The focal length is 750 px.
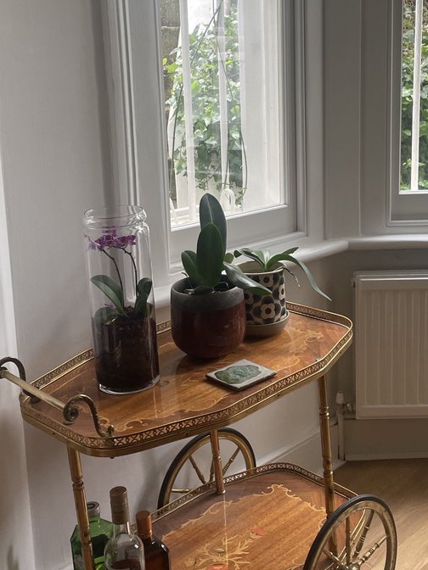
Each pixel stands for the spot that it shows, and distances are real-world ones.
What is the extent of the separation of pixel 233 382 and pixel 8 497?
533mm

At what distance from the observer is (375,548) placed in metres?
1.82

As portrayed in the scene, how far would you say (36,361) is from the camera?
5.64 ft

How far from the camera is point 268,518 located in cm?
193

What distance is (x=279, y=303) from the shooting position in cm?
178

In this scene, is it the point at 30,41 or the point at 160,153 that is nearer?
the point at 30,41

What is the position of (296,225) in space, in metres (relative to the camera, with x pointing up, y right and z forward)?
(0.19, 0.26, 2.35)

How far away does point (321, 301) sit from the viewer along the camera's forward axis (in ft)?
7.78

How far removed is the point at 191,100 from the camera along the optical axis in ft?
6.76

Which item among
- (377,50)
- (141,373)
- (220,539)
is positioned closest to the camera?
(141,373)

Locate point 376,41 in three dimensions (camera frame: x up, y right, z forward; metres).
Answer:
(0.75, 0.50, 2.23)

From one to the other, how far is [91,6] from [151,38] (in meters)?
0.19

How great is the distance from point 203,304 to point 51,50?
64cm

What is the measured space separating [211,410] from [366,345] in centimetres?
106

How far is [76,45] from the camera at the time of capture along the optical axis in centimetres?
165

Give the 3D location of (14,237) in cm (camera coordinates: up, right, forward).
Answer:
(10, -43, 163)

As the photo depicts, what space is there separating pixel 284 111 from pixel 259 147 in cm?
13

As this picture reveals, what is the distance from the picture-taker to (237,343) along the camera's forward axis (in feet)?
5.42

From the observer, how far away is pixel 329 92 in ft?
7.38

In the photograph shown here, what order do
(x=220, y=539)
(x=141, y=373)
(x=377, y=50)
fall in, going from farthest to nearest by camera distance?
1. (x=377, y=50)
2. (x=220, y=539)
3. (x=141, y=373)

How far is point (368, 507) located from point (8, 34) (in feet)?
4.36

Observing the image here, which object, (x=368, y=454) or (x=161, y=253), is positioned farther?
(x=368, y=454)
